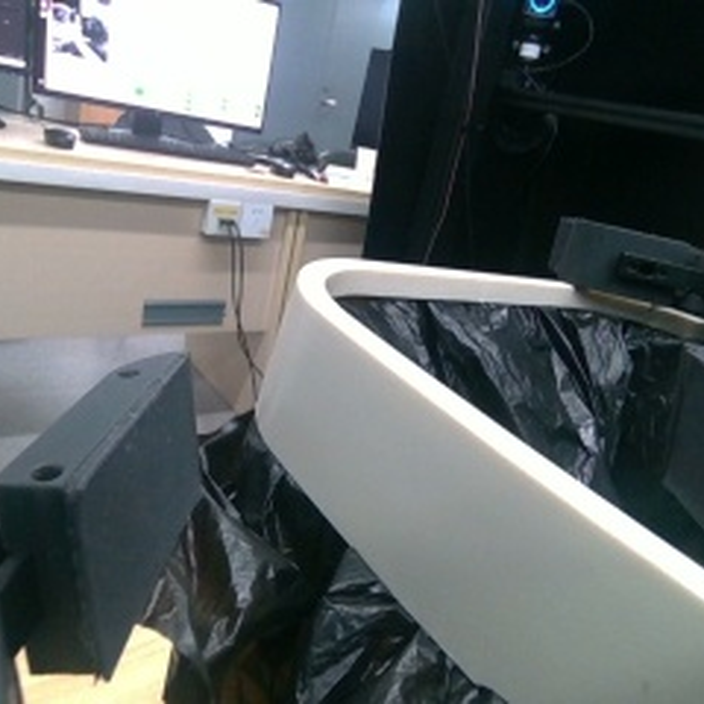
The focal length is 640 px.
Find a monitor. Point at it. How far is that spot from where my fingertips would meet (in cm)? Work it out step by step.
Where the fingertips would meet: pixel (422, 394), depth: about 11.4 cm
Monitor: pixel (156, 57), depth: about 169.3 cm
Forward = object depth - fingertip depth = 169.3 - 11.4 = 157.9 cm
Right of the fingertips: about -57.5 cm
Down from the fingertips: about -79.6 cm
Total distance = sqrt(forward^2 + right^2 + down^2) = sqrt(157.9^2 + (-57.5)^2 + (-79.6)^2) = 185.9 cm
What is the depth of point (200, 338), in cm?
214.2
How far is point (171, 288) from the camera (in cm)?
156.7
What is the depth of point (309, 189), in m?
1.68
